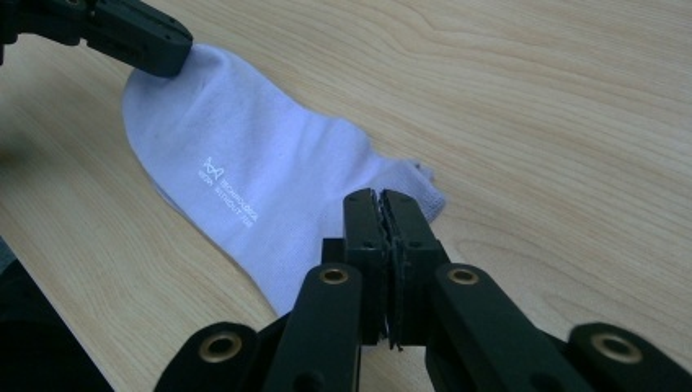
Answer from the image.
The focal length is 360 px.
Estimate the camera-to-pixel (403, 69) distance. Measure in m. ~0.207 m.
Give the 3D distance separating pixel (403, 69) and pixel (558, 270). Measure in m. ~0.133 m.
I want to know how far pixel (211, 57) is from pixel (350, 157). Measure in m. ~0.091 m.
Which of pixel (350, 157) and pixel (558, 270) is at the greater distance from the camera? Pixel (350, 157).
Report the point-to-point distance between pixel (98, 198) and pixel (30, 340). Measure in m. ~0.072 m.
